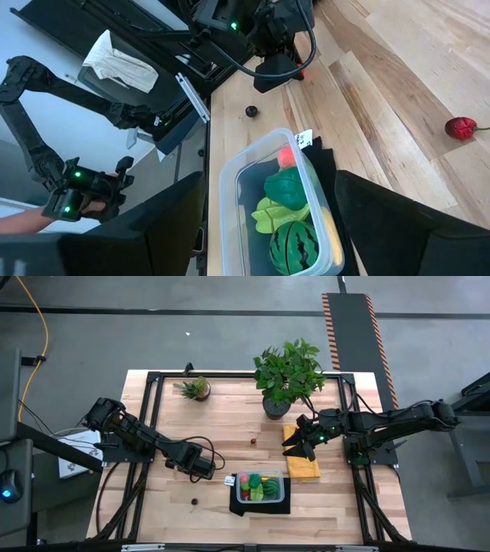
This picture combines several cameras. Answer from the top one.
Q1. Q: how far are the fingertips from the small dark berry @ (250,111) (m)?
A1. Something like 0.40 m.

